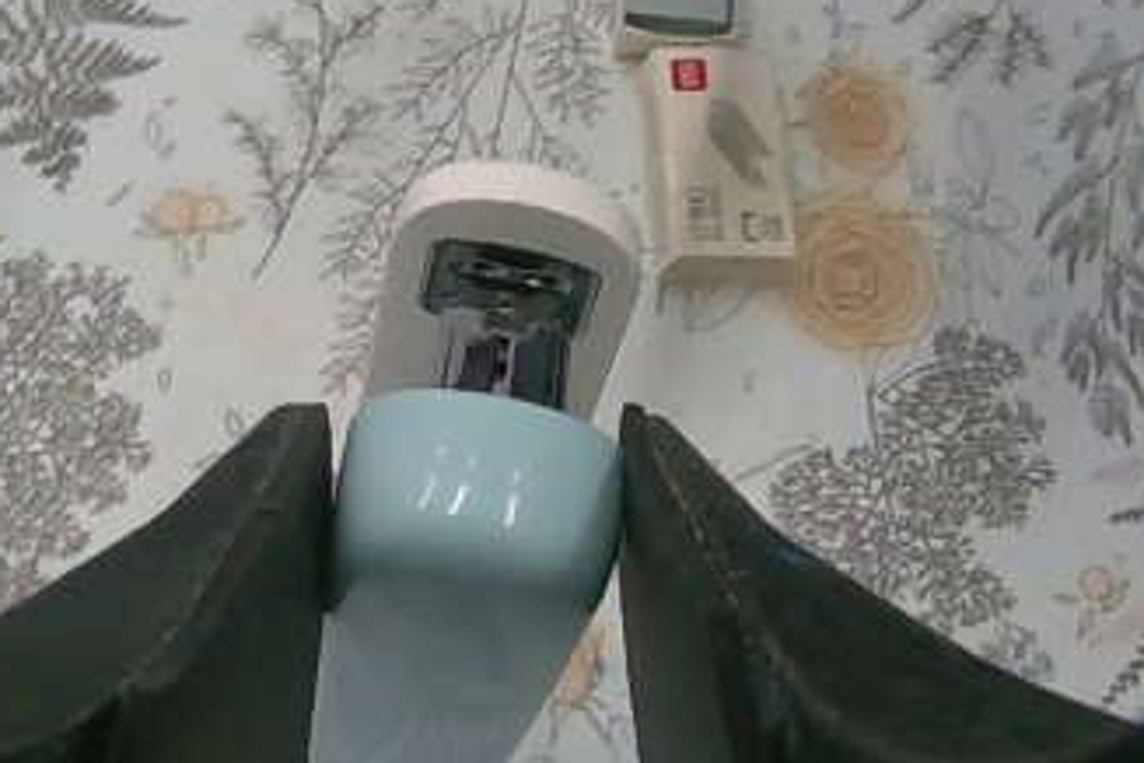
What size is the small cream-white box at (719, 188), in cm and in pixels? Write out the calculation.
True size ≈ 5.7 cm
Edges: (704, 46), (730, 283)
Apparent size = √((730 − 704)² + (283 − 46)²) = 238 px
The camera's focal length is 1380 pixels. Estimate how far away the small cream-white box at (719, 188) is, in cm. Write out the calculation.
Depth = focal length × true size / apparent size = 1380 × 5.7 / 238 = 33.1 cm
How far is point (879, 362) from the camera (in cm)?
32.8
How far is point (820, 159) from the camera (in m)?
0.344
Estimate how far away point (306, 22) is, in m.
0.345
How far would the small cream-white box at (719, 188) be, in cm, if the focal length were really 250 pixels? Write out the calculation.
Depth = focal length × true size / apparent size = 250 × 5.7 / 238 = 6.0 cm
